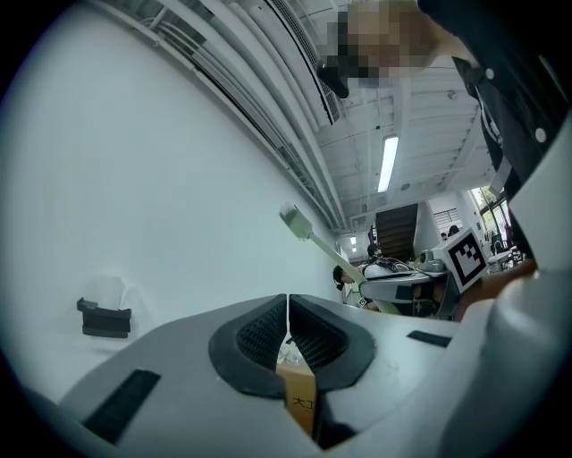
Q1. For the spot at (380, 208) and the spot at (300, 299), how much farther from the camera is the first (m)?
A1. Around 3.17 m, I think.

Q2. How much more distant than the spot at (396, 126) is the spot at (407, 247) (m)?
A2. 2.29 m farther.

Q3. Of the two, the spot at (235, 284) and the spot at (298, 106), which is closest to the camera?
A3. The spot at (235, 284) is nearer.

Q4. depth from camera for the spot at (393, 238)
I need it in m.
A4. It's 3.67 m away.

